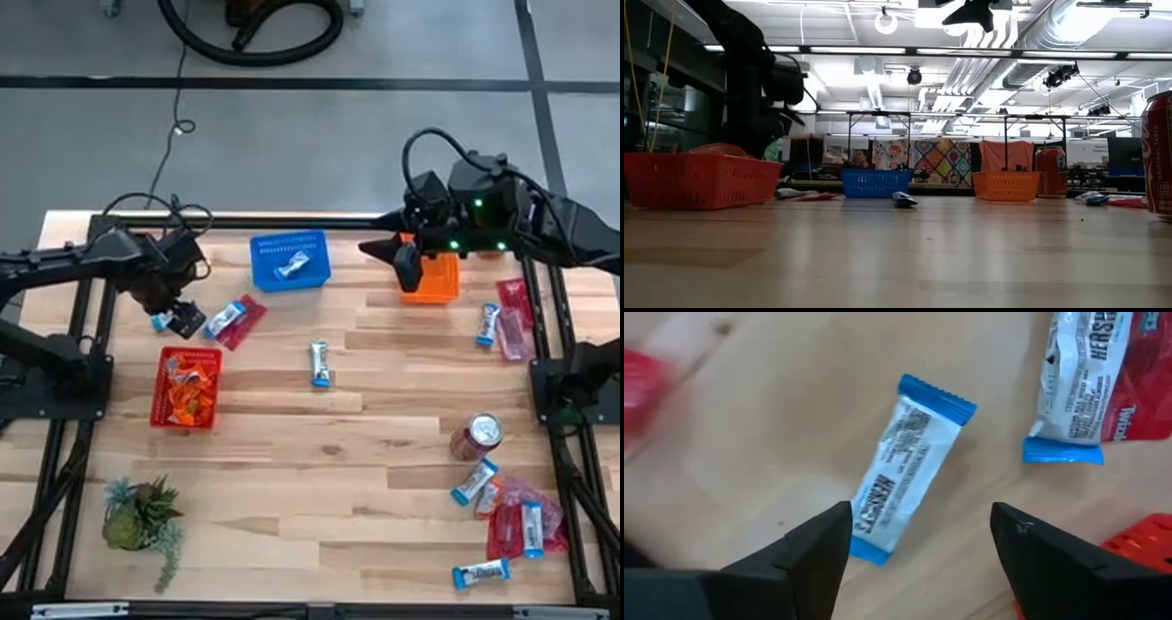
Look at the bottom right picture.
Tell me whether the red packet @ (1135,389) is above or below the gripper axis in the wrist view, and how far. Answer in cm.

Up by 4.6 centimetres

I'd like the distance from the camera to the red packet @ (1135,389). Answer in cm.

Approximately 12.6 centimetres

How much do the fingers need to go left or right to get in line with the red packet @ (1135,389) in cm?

Right by 9.8 centimetres

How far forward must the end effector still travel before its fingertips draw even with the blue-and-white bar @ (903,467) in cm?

Approximately 1.4 centimetres

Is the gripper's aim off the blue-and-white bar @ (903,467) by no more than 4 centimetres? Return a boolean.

True

